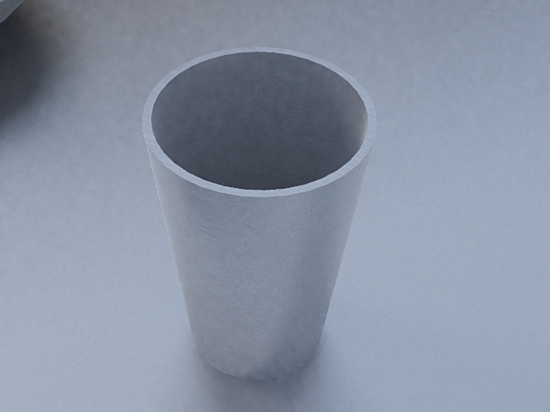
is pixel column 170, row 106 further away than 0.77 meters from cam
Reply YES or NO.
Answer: NO
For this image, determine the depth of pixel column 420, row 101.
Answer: Approximately 0.495 meters
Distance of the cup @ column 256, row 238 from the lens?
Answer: Approximately 0.294 meters
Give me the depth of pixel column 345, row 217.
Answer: Approximately 0.310 meters
